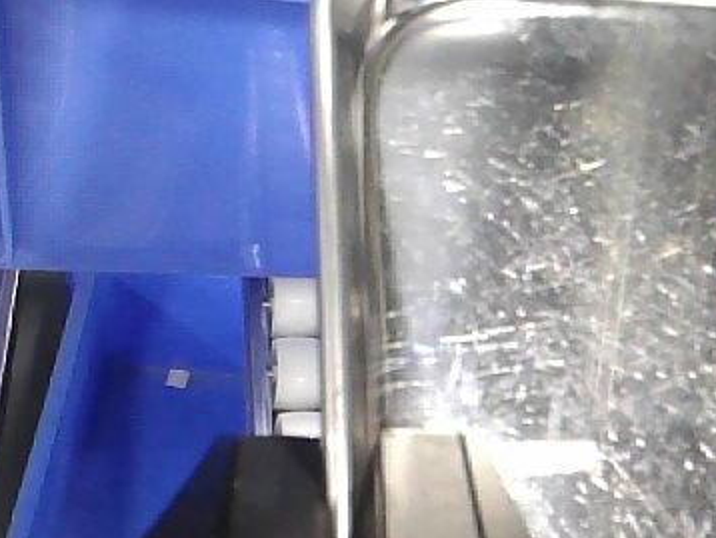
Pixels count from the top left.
**How far does the spot at pixel [517, 357] lie from the point of view of this shot?**
5.9 in

**Is the spot at pixel [121, 263] set back farther from the camera than the spot at pixel [523, 307]? True or false?**
True

**Which one is more in the foreground, the spot at pixel [199, 75] or the spot at pixel [617, 83]?**
The spot at pixel [617, 83]

**How far apart are the silver tray @ [657, 335] and the spot at pixel [617, 83] in real space, point to point?**
1.7 in

**Of the spot at pixel [221, 111] and the spot at pixel [595, 377], which is a longer way from the camera?**
The spot at pixel [221, 111]

**So how far away from us is the silver tray @ [657, 335] in this picture?**
6.2 in

**What is the true 3D distance from the spot at pixel [199, 75] to the spot at pixel [517, 357]?**
7.9 in

**How far would I have to move to get from the spot at pixel [221, 111] to the spot at pixel [121, 263] in a straight line?**
3.7 in

